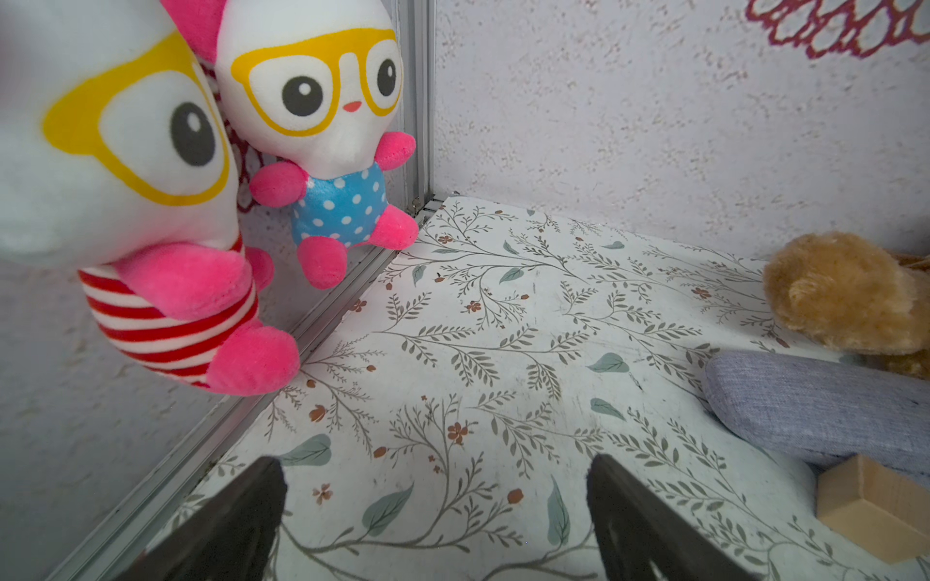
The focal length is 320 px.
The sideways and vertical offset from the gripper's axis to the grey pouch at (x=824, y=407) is 21.3 cm to the right and 4.9 cm down.
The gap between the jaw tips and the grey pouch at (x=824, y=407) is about 23.0 cm.
